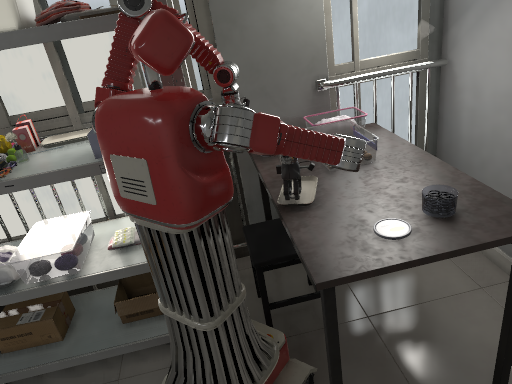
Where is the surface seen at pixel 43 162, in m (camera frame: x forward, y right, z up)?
(1.567, -0.855, 0.119)

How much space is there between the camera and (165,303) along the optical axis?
49.39 inches

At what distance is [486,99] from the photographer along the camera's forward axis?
75.13 inches

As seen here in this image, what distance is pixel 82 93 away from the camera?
196.5 cm

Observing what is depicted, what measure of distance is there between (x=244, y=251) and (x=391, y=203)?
51.17 inches

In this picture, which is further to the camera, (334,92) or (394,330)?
(334,92)

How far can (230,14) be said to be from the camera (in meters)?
1.874

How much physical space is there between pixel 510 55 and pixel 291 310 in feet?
5.113

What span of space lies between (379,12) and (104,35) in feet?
4.611

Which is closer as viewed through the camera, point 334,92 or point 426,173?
point 426,173

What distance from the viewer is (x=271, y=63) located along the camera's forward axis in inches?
78.80

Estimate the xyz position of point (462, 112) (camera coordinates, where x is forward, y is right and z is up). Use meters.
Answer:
(2.105, 1.116, 0.430)

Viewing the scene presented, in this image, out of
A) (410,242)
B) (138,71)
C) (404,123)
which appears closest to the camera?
(410,242)

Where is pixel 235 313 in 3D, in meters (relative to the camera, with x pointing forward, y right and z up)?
(1.255, -0.066, -0.392)

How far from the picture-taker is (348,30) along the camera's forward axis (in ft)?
6.771

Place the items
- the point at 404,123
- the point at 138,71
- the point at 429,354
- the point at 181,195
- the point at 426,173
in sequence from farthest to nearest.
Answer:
the point at 404,123 > the point at 138,71 > the point at 429,354 > the point at 426,173 > the point at 181,195

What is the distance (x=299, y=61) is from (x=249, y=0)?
0.385m

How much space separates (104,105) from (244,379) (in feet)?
3.211

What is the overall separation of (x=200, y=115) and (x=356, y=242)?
1.987ft

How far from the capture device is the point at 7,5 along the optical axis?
1.238 metres

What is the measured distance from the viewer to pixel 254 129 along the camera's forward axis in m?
0.908

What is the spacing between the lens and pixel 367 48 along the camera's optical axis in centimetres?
212.0

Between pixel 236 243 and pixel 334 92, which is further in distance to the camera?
pixel 236 243
